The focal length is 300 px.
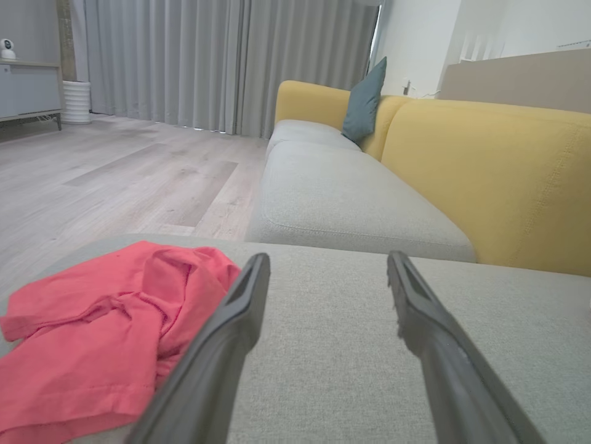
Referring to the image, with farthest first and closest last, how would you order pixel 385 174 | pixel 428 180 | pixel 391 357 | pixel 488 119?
pixel 385 174 > pixel 428 180 > pixel 488 119 > pixel 391 357

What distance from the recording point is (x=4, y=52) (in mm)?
2303

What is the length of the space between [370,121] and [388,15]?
1.876 meters

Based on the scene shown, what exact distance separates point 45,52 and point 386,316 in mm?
3642

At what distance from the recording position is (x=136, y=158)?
217.2 cm

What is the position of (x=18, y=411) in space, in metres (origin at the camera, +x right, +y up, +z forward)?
(-0.174, -0.118, 0.190)

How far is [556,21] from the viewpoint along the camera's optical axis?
1204 mm

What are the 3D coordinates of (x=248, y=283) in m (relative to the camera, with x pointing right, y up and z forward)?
(-0.014, -0.018, 0.089)

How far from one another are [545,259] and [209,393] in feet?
2.715

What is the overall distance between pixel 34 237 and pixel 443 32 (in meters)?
2.233

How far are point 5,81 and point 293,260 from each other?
2582 millimetres

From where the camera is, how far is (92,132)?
2688 millimetres

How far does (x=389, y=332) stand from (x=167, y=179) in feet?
5.903

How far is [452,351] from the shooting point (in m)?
0.063

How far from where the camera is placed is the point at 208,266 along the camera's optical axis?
311mm

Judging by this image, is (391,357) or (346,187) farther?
(346,187)

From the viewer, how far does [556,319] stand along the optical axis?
36.0 cm

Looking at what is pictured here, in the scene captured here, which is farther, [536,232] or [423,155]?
[423,155]

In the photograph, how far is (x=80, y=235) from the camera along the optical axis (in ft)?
3.776

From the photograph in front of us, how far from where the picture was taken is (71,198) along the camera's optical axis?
143.0 cm

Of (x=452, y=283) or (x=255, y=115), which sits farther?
(x=255, y=115)

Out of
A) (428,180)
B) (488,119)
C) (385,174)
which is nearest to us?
(488,119)

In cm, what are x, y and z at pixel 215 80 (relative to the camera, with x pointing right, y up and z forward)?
(-87.4, 155.5, 346.5)
